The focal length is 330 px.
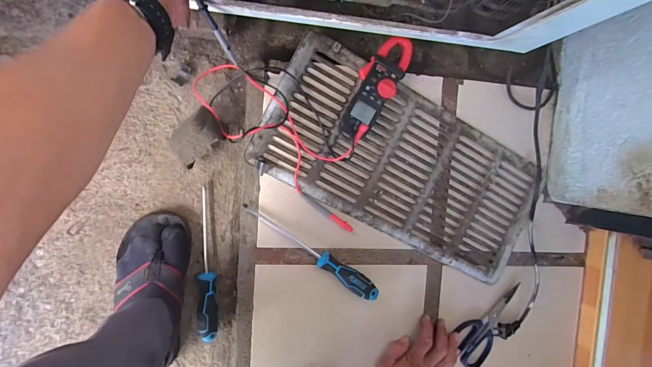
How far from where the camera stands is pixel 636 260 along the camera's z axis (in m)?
0.605

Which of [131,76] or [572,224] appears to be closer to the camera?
[131,76]

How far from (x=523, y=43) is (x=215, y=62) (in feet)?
1.569

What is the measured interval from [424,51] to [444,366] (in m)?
0.546

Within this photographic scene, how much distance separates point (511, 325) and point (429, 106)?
1.413 ft

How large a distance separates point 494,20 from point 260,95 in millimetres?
382

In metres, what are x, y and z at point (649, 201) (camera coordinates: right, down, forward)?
(0.443, 0.024, 0.453)

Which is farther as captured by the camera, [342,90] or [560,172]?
[560,172]

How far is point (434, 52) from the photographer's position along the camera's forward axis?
594 millimetres

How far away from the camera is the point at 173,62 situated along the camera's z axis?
0.512m

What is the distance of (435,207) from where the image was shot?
576mm

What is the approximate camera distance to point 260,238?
0.526 meters

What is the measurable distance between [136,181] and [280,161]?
23.1cm

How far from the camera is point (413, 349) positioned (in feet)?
1.838

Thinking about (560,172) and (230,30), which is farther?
(560,172)

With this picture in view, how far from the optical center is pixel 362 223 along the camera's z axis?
54.7cm

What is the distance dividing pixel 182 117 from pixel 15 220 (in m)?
0.340

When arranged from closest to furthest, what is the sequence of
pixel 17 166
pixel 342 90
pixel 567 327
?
pixel 17 166 → pixel 342 90 → pixel 567 327

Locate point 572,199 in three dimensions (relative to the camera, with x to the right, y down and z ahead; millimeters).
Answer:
(421, 28, 566)

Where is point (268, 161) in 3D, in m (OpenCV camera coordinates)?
(-0.090, -0.035, 0.513)

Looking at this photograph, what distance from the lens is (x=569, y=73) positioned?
577mm

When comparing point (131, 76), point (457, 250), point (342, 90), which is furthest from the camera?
point (457, 250)

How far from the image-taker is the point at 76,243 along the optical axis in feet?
1.724
